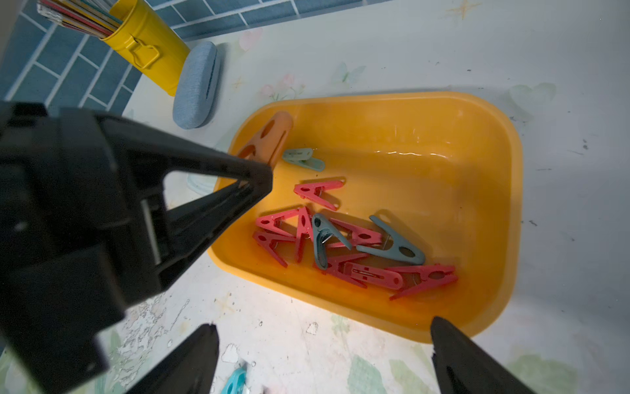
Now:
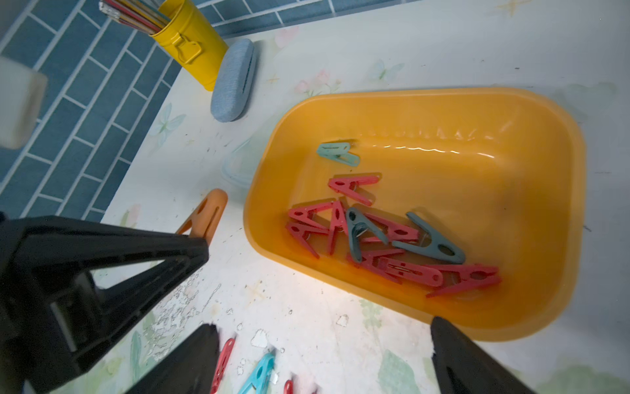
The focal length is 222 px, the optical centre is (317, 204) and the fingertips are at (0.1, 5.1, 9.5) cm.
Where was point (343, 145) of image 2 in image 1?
[306, 151]
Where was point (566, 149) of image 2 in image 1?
[504, 151]
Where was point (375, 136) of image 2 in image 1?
[338, 140]
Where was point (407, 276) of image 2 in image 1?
[370, 281]
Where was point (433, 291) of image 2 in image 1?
[396, 293]
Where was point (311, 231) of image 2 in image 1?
[278, 240]
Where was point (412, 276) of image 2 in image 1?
[375, 280]
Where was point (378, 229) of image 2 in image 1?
[342, 235]
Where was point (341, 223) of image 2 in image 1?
[307, 229]
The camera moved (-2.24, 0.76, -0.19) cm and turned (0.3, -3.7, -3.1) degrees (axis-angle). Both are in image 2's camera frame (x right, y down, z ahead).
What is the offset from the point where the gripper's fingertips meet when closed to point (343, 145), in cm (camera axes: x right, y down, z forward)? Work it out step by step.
Same point in image 1: (306, 151)
Lens distortion: small
Without the rotation = (306, 151) rotated by (-0.3, 3.7, 3.1) degrees = (323, 152)
Parallax in x = 323 - 343 = -20 px
Pixels from centre = 323 - 317 = 6 px
Depth = (focal length * move right - pixels from centre * move ahead) / parallax = (222 * (-2.24) - 6 * (-0.19)) / (-20) = (-497.28 - (-1.14)) / (-20) = -496.14 / (-20) = 24.8 cm
Right of the camera ~ 2.9 cm
Down from the camera ~ -6.1 cm
Offset = (right, down, depth) - fingertips = (2.9, -6.1, 24.8) - (0.1, 5.1, 9.5) = (2.8, -11.2, 15.3) cm
Would closing now pinch that exact spot? no
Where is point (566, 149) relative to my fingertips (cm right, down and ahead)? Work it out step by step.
Same point in image 1: (504, 151)
Lens distortion: small
Without the rotation = (504, 151) rotated by (-0.3, 3.7, 3.1) degrees = (533, 160)
Parallax in x = 533 - 566 = -33 px
Pixels from centre = 533 - 317 = 216 px
Depth = (focal length * move right - pixels from centre * move ahead) / parallax = (222 * (-2.24) - 216 * (-0.19)) / (-33) = (-497.28 - (-41.04)) / (-33) = -456.24 / (-33) = 13.8 cm
Right of the camera ~ 15.6 cm
Down from the camera ~ -3.2 cm
Offset = (right, down, depth) - fingertips = (15.6, -3.2, 13.8) - (0.1, 5.1, 9.5) = (15.5, -8.3, 4.3) cm
Would closing now pinch that exact spot? no
